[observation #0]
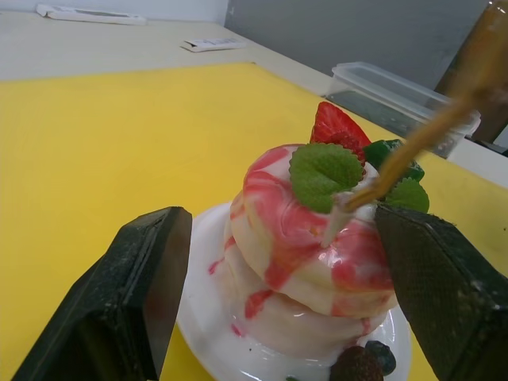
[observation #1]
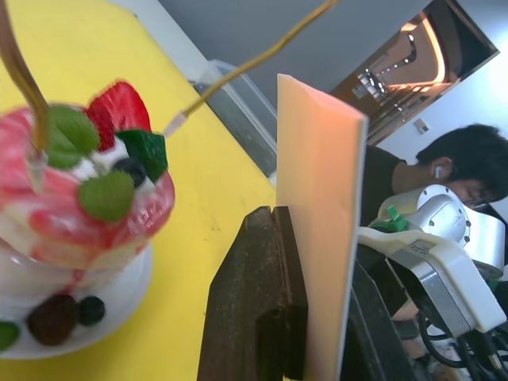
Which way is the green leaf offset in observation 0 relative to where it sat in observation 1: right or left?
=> right
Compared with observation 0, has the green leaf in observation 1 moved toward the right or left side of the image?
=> left
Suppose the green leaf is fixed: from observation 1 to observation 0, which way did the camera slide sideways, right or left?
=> left
